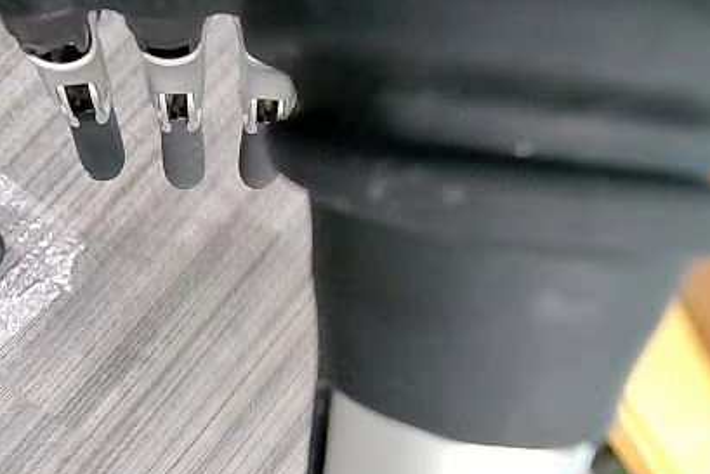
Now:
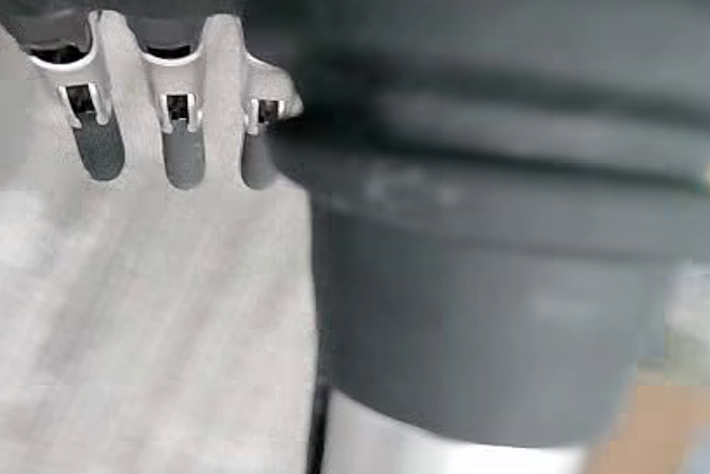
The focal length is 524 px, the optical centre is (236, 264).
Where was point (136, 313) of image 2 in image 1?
[137, 457]
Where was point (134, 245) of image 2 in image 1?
[154, 398]
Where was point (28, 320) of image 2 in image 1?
[44, 447]
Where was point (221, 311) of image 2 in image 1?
[209, 469]
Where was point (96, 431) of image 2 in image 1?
out of view
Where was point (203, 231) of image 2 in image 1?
[216, 397]
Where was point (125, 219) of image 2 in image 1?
[154, 375]
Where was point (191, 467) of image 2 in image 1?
out of view
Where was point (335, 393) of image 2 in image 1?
on the gripper
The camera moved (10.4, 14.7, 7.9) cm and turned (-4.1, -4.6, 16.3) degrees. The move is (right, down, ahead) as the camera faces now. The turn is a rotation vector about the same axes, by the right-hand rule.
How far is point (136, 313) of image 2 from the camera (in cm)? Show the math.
In image 1: (137, 457)
Lens distortion: small
Corrected for the turn = (137, 457) rotated by (4.1, 4.6, -16.3) degrees = (232, 428)
Disparity in y = 428 − 313 = 115 px
Pixels from centre = 428 − 264 = 164 px
Depth = (focal length × move down − pixels from centre × move ahead) / disparity = (524 × 14.7 − 164 × 7.9) / 115 = (7702.8 − 1295.6) / 115 = 6407.2 / 115 = 55.7 cm
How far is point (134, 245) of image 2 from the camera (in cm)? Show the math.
In image 1: (154, 398)
Lens distortion: small
Corrected for the turn = (154, 398) rotated by (4.1, 4.6, -16.3) degrees = (232, 370)
Disparity in y = 370 − 245 = 125 px
Pixels from centre = 370 − 264 = 106 px
Depth = (focal length × move down − pixels from centre × move ahead) / disparity = (524 × 14.7 − 106 × 7.9) / 125 = (7702.8 − 837.4) / 125 = 6865.4 / 125 = 54.9 cm
